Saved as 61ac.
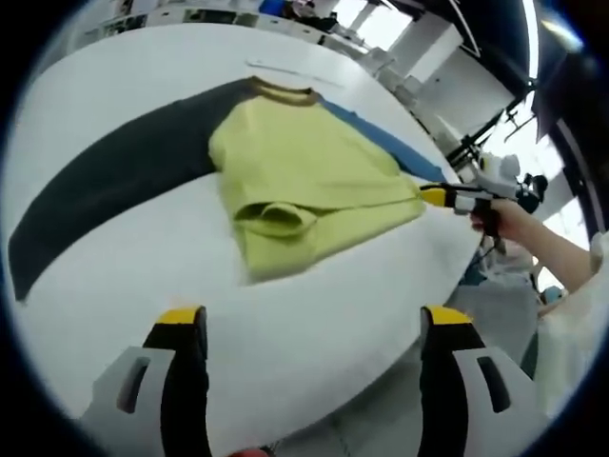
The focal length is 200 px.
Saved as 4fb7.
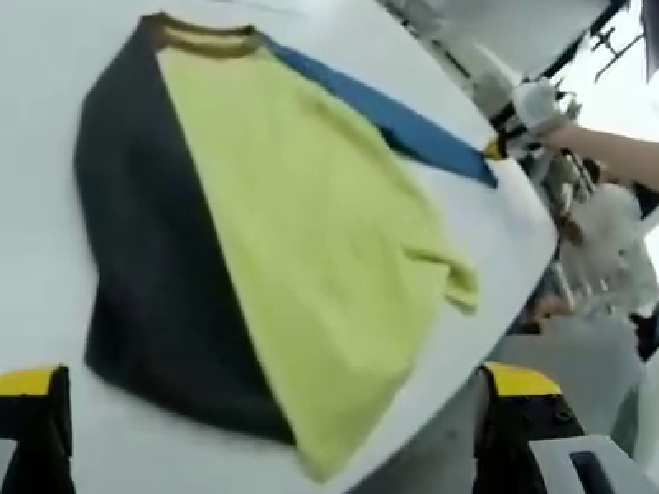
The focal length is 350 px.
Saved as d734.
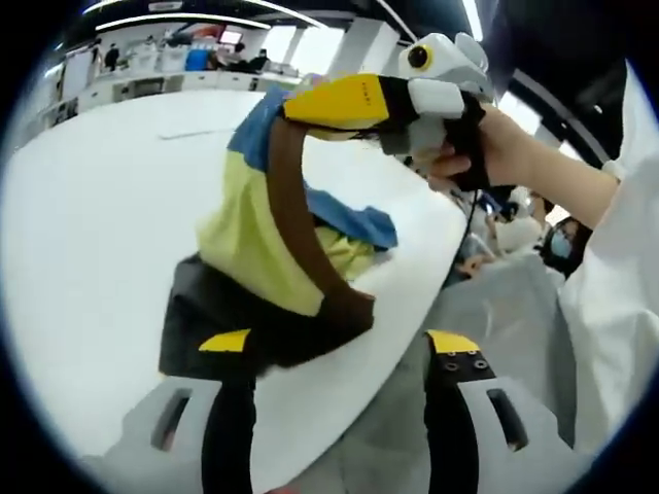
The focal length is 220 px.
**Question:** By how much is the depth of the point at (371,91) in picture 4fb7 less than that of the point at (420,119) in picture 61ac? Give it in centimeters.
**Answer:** 348.1

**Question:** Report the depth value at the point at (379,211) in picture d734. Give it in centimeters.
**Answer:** 33.5

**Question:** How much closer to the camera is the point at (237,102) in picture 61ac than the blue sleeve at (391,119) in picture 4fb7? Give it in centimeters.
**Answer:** 20.9

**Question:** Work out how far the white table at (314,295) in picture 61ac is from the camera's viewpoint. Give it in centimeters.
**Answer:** 16.7

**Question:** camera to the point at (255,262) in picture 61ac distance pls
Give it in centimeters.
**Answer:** 14.8

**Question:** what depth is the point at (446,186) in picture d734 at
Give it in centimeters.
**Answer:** 17.4

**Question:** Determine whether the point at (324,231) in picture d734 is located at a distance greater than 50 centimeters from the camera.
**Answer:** No.

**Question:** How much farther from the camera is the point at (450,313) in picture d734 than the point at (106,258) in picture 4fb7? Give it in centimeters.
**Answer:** 12.3

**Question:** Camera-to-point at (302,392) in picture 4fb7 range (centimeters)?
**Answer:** 19.1

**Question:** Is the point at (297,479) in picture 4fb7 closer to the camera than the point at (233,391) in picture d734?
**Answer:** No.

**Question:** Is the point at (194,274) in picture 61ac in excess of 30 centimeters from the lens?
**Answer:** No.

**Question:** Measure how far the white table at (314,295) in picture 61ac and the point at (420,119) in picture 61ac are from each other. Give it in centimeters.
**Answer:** 527.4

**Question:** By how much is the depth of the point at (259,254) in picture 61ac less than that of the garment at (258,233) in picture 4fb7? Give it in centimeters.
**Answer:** 8.1

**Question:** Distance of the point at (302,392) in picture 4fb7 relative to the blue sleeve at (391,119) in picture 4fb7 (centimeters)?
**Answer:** 36.9

